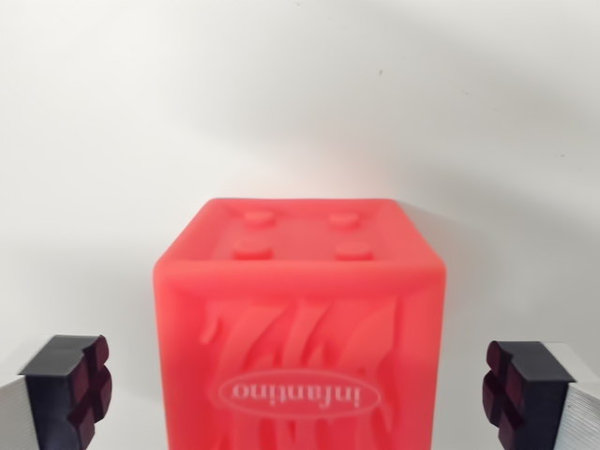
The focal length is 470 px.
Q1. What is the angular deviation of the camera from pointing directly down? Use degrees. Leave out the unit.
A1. 16

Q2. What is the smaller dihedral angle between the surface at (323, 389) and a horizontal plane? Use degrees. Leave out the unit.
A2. 4

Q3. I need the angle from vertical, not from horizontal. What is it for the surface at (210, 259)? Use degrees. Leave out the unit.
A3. 0

